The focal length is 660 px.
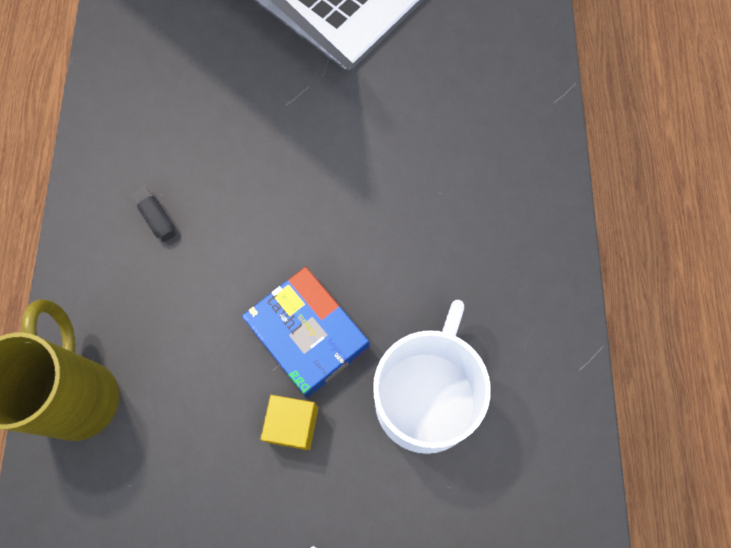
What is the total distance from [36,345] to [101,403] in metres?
0.068

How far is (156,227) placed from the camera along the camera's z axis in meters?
0.586

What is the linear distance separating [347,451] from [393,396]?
58 millimetres

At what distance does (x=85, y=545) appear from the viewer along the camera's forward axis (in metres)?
0.522

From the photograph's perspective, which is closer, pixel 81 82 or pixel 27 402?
pixel 27 402

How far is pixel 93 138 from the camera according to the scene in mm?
637

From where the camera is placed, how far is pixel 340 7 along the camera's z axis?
0.661 m

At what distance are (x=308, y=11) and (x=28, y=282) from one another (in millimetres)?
1211

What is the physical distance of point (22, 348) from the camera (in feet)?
1.615

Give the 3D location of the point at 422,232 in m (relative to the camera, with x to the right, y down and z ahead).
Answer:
(0.051, -0.037, 0.598)

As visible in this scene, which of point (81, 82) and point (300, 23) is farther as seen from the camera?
point (81, 82)

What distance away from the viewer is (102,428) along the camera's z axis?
54.7cm

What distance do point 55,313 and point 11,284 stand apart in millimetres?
1208

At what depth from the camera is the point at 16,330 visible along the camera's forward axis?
5.052ft

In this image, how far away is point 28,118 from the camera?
1718mm

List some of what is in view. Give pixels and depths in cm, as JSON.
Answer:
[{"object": "cube", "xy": [289, 422], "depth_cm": 51.3}, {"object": "box", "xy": [306, 331], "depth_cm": 54.5}, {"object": "plug", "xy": [153, 214], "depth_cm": 59.0}, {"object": "mug", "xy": [431, 388], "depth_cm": 55.0}]

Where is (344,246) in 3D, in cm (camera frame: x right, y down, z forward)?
(-1.9, -2.5, 59.6)
